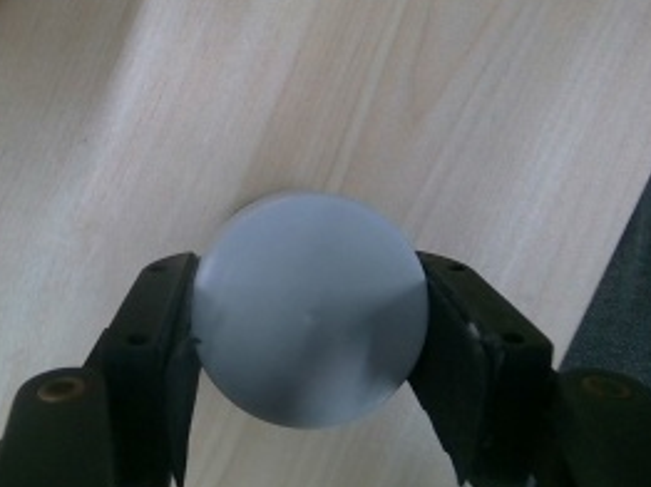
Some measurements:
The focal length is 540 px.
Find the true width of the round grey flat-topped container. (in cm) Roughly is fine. about 4 cm
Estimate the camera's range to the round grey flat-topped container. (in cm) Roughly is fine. about 9 cm
